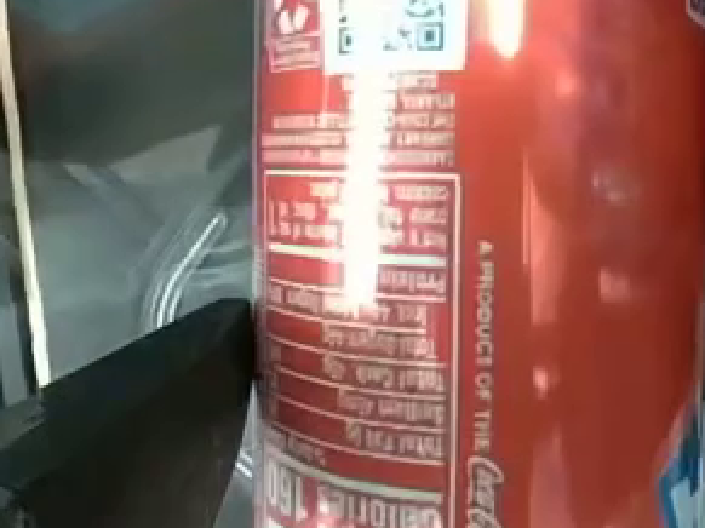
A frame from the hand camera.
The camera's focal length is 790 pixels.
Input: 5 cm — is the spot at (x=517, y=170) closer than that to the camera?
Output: Nope
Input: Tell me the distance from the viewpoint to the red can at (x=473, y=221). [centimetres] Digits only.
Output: 8.1
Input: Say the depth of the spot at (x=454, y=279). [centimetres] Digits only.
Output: 8.2
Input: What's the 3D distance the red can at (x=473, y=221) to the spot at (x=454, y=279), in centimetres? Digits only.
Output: 0.6
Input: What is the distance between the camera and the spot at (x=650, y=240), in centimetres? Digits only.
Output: 8.2
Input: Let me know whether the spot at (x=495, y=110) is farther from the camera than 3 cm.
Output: Yep
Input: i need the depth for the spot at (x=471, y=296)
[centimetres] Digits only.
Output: 8.2
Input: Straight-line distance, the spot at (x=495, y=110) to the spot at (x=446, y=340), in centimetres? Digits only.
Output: 2.5
